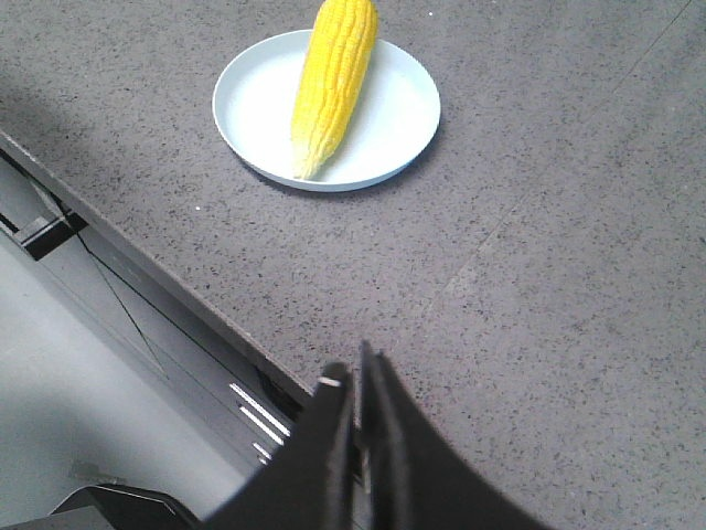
| the spot at pixel 442,496 z distance from camera | 6.7 centimetres |
| closer to viewer the spot at pixel 267,476 vs the spot at pixel 614,114 | The spot at pixel 267,476 |
| sensor-to-spot at pixel 364,112 distance | 45.8 centimetres |
| farther of the spot at pixel 607,274 and the spot at pixel 87,406 | The spot at pixel 87,406 |
